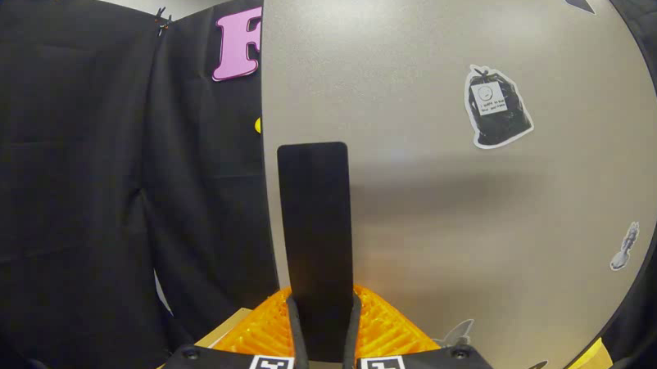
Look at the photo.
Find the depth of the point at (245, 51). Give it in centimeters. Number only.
76.6
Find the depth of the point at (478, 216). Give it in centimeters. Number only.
15.1
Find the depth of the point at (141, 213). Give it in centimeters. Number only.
78.3
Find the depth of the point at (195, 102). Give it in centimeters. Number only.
78.4
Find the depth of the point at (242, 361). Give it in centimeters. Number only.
6.4
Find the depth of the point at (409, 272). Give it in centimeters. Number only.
15.8
